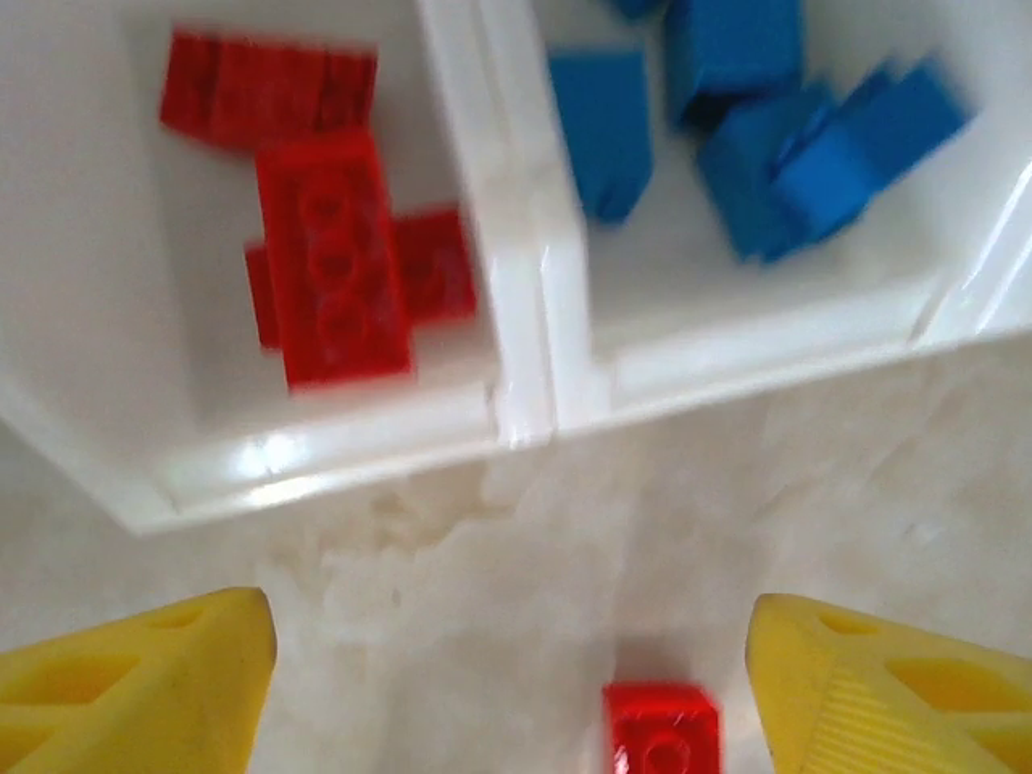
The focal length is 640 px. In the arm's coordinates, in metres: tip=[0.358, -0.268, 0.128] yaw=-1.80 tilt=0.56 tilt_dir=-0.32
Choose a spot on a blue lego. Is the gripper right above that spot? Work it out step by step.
Blue lego: at (600, 87)
Spot straight below the gripper: (490, 532)
Gap right in the image: about 0.029 m
Gap up in the image: about 0.127 m
Image right, in the arm's axes = (cos(yaw), sin(yaw)) = (cos(-1.80), sin(-1.80)) = (-0.227, -0.974)
Image up, in the arm's axes = (-sin(yaw), cos(yaw)) = (0.974, -0.227)
Move = gap right * image right + gap up * image up = 0.029 * (-0.227, -0.974) + 0.127 * (0.974, -0.227) = (0.117, -0.057) m
New position = tip + move = (0.358, -0.268) + (0.117, -0.057) = (0.475, -0.325) m
Distance to move = sqrt(0.117^2 + (-0.057)^2) = 0.130 m
Lined up (within 0.02 m)? 0.130 >= 0.02, so no
